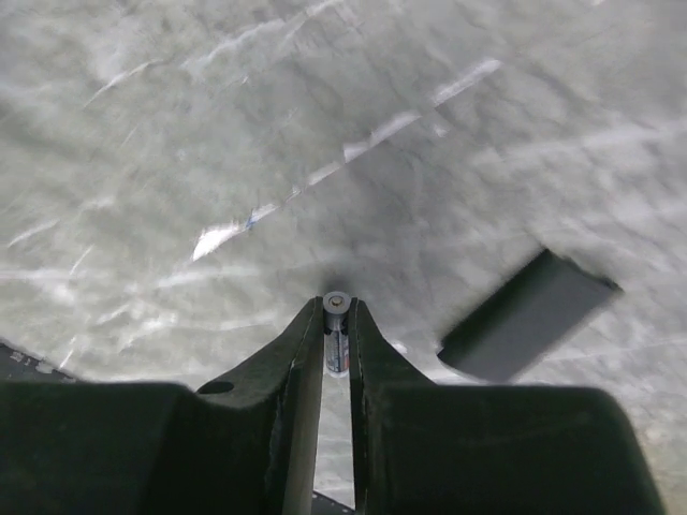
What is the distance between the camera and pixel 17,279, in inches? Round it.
Roughly 6 in.
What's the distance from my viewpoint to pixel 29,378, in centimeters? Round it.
Roughly 19 cm.
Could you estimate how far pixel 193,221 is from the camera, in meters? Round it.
Roughly 0.13 m.
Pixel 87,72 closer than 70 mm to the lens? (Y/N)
N.
